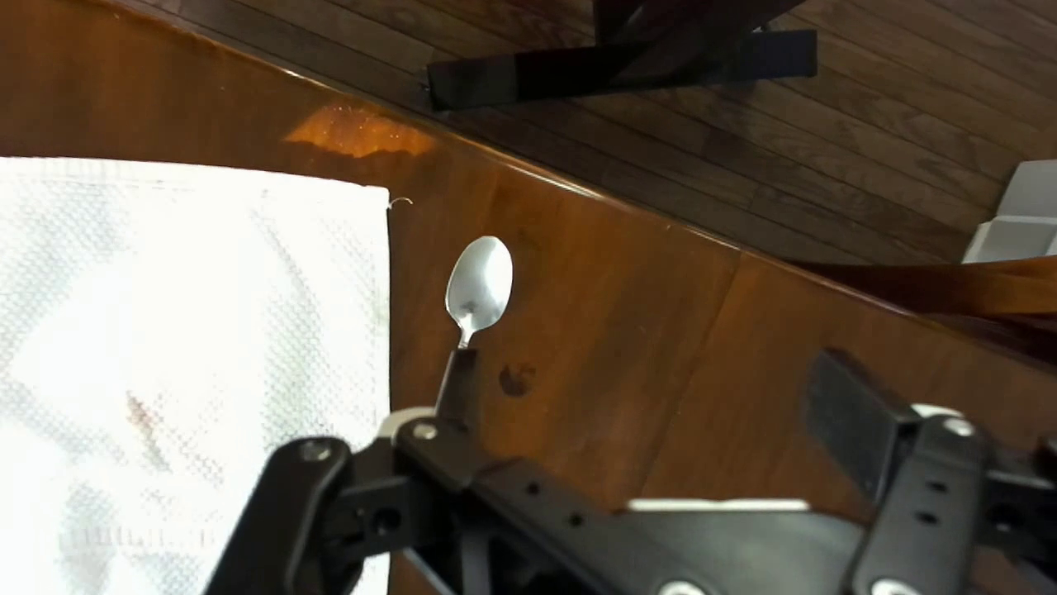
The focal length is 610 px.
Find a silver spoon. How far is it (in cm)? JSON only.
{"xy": [482, 273], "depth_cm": 33.3}
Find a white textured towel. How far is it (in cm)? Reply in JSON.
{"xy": [196, 275], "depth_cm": 32.6}
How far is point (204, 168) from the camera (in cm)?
31.9
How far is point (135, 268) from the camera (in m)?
0.323
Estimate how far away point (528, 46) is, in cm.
107.7
